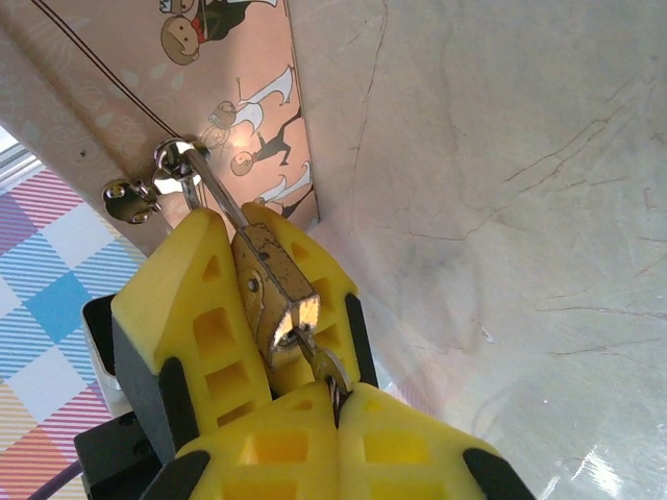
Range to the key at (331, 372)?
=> 3.5 in
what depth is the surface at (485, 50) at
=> 3.3 in
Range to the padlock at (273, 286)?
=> 3.6 in
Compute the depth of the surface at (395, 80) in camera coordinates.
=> 4.4 in
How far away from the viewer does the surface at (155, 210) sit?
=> 5.5 in
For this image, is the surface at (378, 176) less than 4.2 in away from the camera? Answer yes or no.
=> No
